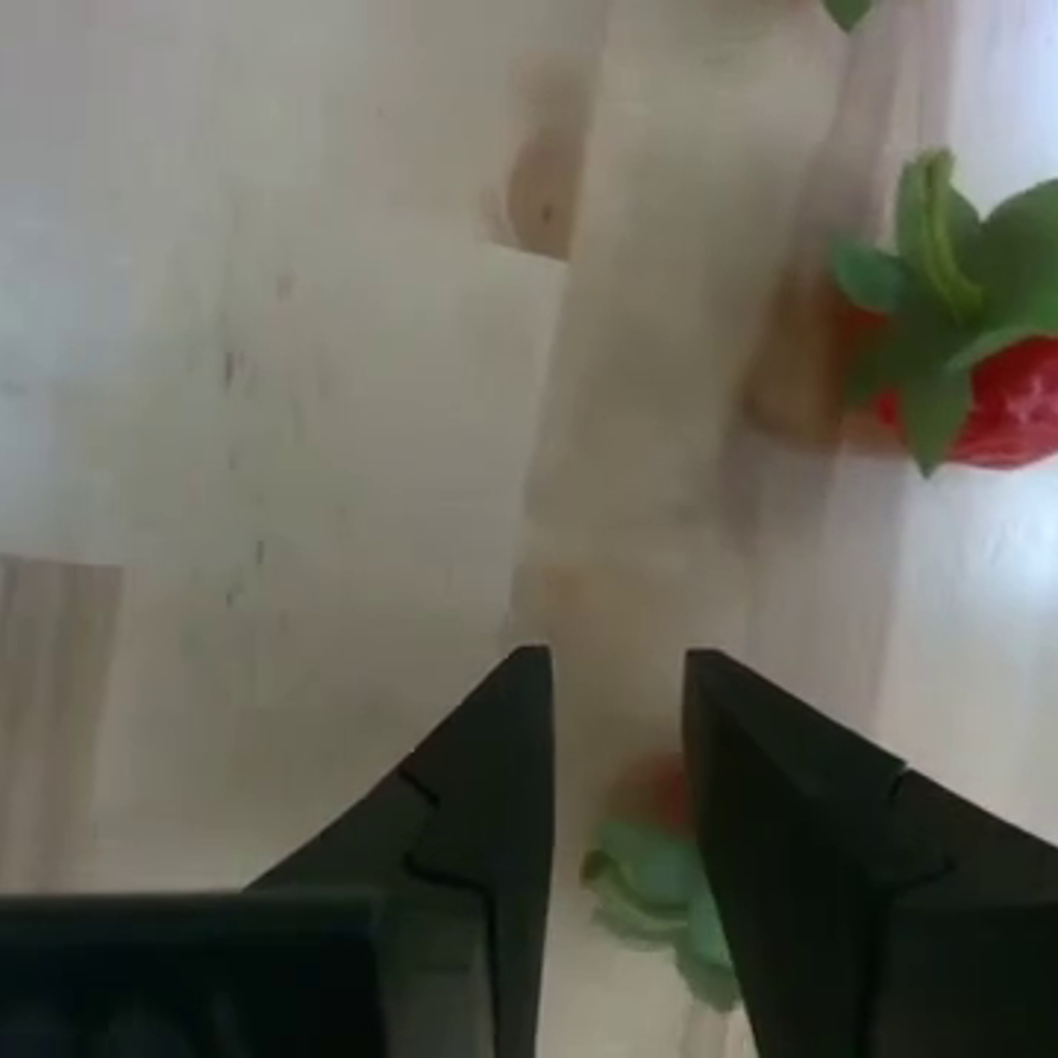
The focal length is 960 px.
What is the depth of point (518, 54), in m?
0.114
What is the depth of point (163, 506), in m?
0.105
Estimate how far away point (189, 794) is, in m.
0.109
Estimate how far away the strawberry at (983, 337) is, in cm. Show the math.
True span ≈ 3.1 cm
Edges: (973, 463), (994, 209)
Span in the image = √((994 - 973)² + (463 - 209)²) = 255 px
Depth = focal length × true span / span in the image = 960 × 3.1 / 255 = 11.7 cm
